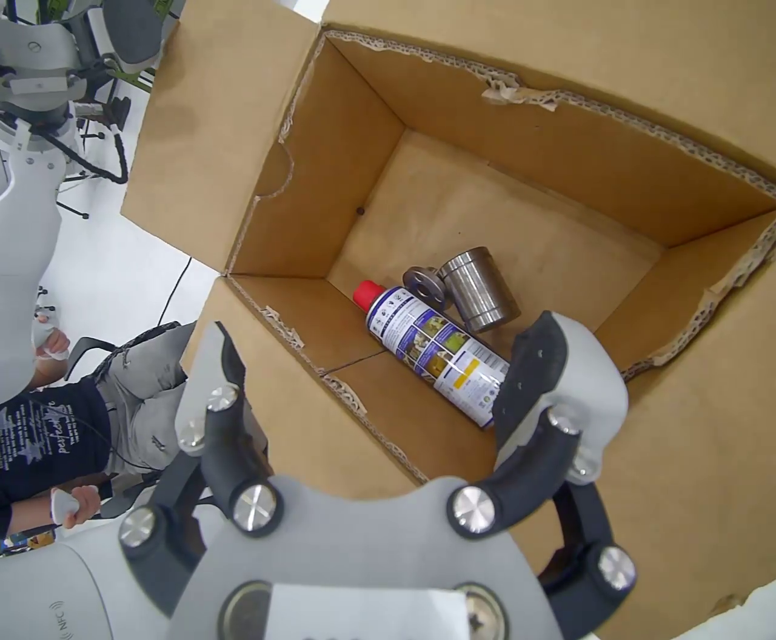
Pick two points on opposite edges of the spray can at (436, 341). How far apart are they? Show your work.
Physical span ≈ 6.2 cm
Edge pixels: (412, 370), (453, 322)
Span in the image = √((453 − 412)² + (370 − 322)²) = 63 px
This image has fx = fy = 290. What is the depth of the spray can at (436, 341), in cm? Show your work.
Distance = focal length × physical span / span in the image = 290 × 6.2 / 63 = 28.5 cm
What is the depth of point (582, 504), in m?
0.071
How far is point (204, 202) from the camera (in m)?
0.261
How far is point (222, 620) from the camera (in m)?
0.044
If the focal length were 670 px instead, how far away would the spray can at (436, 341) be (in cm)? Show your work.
Distance = focal length × physical span / span in the image = 670 × 6.2 / 63 = 65.9 cm
